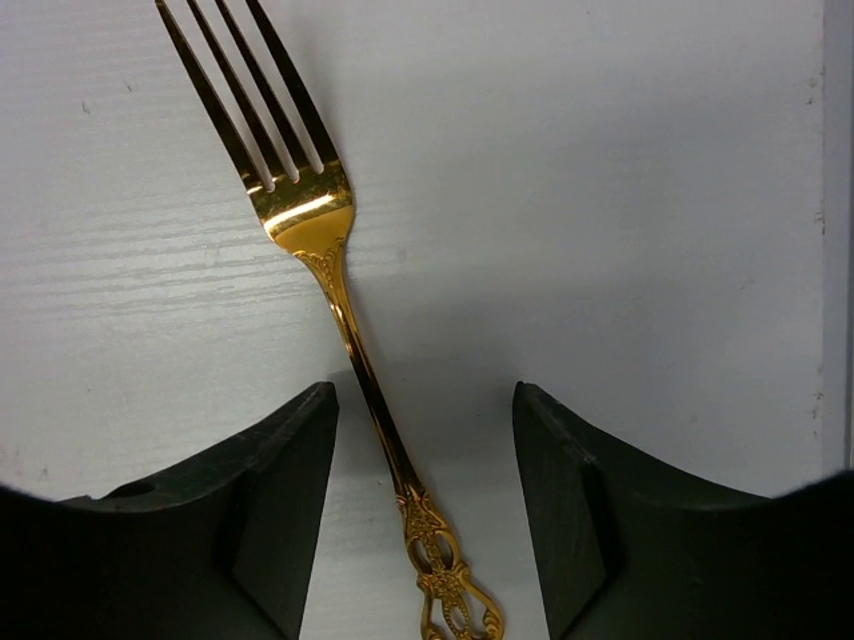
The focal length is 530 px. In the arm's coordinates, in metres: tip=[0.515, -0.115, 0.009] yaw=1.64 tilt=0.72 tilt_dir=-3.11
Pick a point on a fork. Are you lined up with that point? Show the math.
Fork: at (310, 214)
Going straight down, the gripper lands at: (422, 389)
Offset right in the picture ≈ -0.030 m
Offset up in the picture ≈ 0.050 m
Picture right, in the arm's axes = (cos(yaw), sin(yaw)) = (cos(1.64), sin(1.64)) = (-0.069, 0.998)
Picture up, in the arm's axes = (-sin(yaw), cos(yaw)) = (-0.998, -0.069)
Move = offset right × picture right + offset up × picture up = -0.030 × (-0.069, 0.998) + 0.050 × (-0.998, -0.069) = (-0.048, -0.033) m
New position = tip + move = (0.515, -0.115) + (-0.048, -0.033) = (0.467, -0.148) m
Length of the move = √((-0.048)² + (-0.033)²) = 0.058 m
Lined up (within 0.02 m)? 0.058 ≥ 0.02, so no
